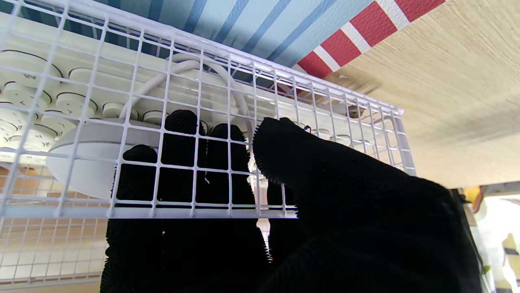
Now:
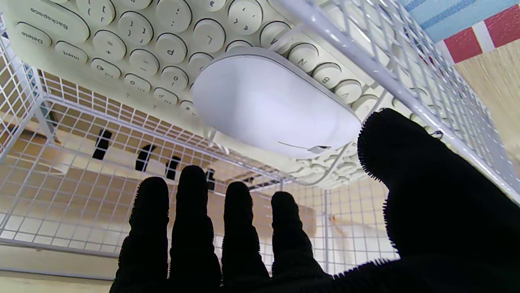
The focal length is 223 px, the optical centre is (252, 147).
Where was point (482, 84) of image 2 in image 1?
[462, 36]
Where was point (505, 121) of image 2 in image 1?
[502, 73]
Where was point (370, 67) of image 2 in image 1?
moved
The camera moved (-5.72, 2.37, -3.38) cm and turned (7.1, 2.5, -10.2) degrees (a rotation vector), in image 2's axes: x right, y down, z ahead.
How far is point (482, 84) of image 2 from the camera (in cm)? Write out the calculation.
Match in image 1: (462, 36)
Lens distortion: too large to triangulate
Depth by eye: about 17.5 cm
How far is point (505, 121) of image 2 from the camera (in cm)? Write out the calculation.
Match in image 1: (502, 73)
Lens distortion: too large to triangulate
Depth by eye: about 20.8 cm
